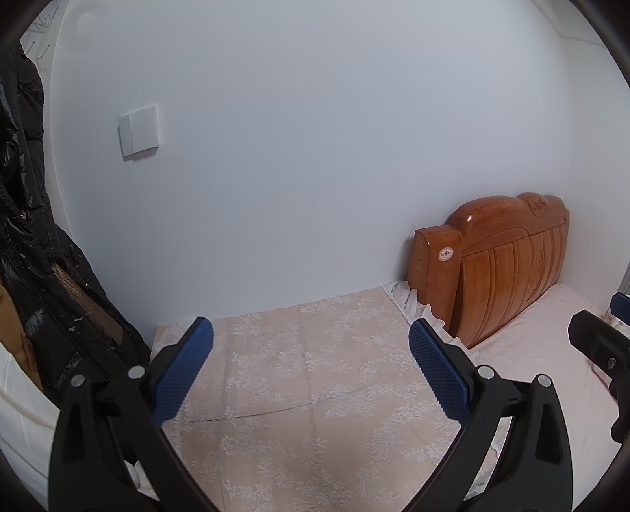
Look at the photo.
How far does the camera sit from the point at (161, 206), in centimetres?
Its depth is about 43.7 centimetres.
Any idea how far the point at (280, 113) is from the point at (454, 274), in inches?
They're about 24.0 inches apart.
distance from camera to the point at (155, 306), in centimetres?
The camera is 54.3 centimetres from the point at (155, 306).
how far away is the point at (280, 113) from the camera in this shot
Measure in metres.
It's 0.417 metres away.
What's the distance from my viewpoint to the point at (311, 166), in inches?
Approximately 19.1 inches.
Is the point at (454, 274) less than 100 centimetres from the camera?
Yep.
